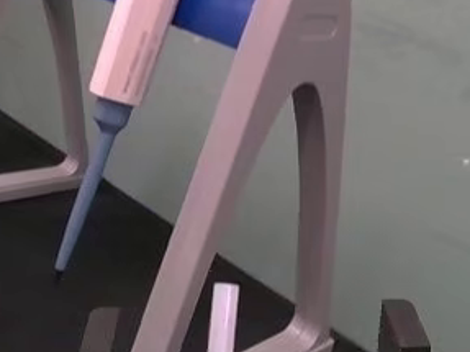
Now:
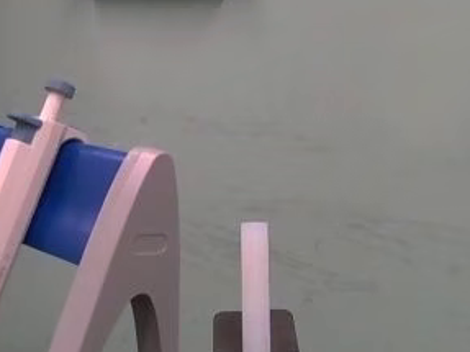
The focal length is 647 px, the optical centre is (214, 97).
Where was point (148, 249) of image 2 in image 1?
[315, 33]
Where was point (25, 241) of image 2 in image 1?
[174, 21]
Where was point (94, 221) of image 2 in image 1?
[253, 0]
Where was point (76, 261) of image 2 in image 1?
[233, 44]
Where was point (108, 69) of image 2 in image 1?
out of view
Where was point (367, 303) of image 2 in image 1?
out of view
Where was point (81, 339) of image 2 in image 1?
[241, 129]
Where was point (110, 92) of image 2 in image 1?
out of view
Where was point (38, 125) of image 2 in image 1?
out of view
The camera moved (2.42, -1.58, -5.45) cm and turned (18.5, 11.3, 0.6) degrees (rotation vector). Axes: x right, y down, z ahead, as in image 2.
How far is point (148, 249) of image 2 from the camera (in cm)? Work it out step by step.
Match in image 1: (315, 33)
Lens distortion: small
Corrected for the turn = (315, 33) rotated by (-18.5, -11.3, -0.6) degrees = (187, 244)
Parallax in x = 187 - 148 = 39 px
Pixels from centre = 187 - 214 = -27 px
Depth = (focal length × move right - pixels from centre × move ahead) / parallax = (647 × 2.42 - (-27) × (-5.45)) / 39 = (1565.74 - 147.15) / 39 = 1418.59 / 39 = 36.4 cm
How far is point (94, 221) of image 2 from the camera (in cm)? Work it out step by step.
Match in image 1: (253, 0)
Lens distortion: small
Corrected for the turn = (253, 0) rotated by (-18.5, -11.3, -0.6) degrees = (124, 212)
Parallax in x = 124 - 94 = 30 px
Pixels from centre = 124 - 214 = -90 px
Depth = (focal length × move right - pixels from centre × move ahead) / parallax = (647 × 2.42 - (-90) × (-5.45)) / 30 = (1565.74 - 490.5) / 30 = 1075.24 / 30 = 35.8 cm
